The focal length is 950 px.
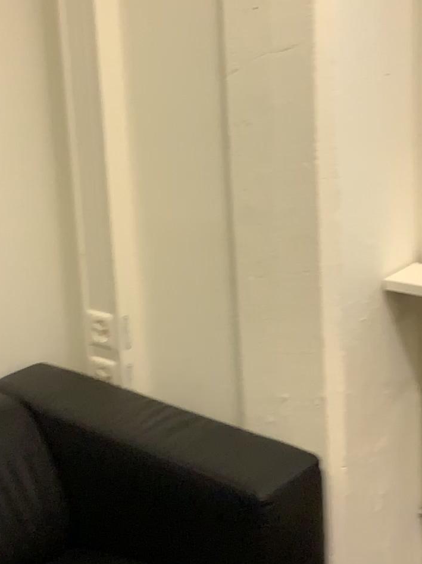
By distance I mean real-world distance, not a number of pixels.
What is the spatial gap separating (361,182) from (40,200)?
2.73ft

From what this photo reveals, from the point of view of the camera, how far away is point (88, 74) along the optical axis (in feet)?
6.89

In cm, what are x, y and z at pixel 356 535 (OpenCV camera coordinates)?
(30, 52, 203)

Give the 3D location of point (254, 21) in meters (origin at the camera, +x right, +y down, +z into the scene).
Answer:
(0.09, -0.51, 1.85)

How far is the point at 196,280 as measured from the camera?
7.08ft

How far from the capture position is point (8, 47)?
216cm

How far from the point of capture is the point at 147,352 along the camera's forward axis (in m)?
2.31

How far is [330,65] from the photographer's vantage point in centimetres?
177

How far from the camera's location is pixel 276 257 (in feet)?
6.39

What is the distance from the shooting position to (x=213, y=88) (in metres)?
1.99

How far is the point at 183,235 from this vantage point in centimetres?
215

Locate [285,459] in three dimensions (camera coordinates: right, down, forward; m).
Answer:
(0.14, 0.33, 1.82)

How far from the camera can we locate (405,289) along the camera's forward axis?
2.01 meters
